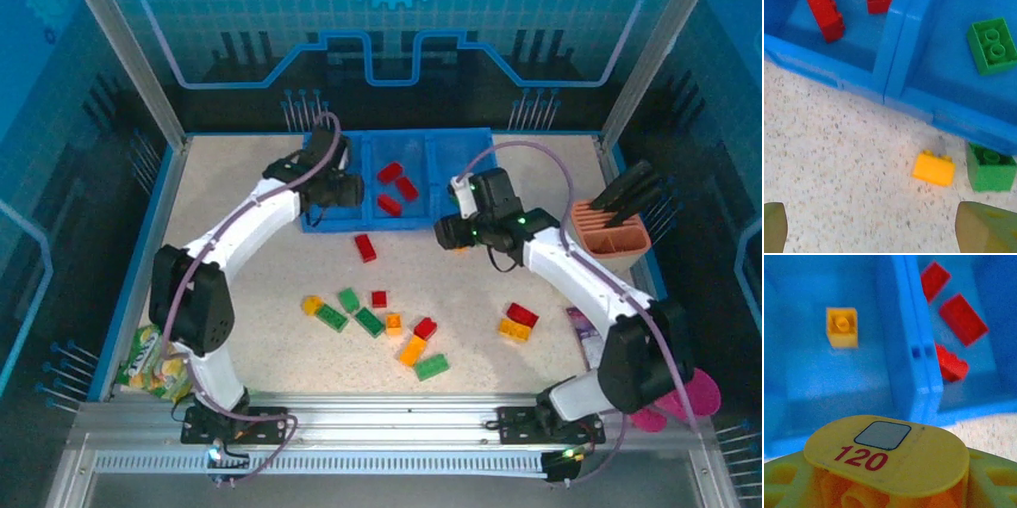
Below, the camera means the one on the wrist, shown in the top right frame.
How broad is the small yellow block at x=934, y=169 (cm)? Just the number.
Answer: 3.2
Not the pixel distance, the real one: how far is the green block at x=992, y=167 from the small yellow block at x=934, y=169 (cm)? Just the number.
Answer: 4.6
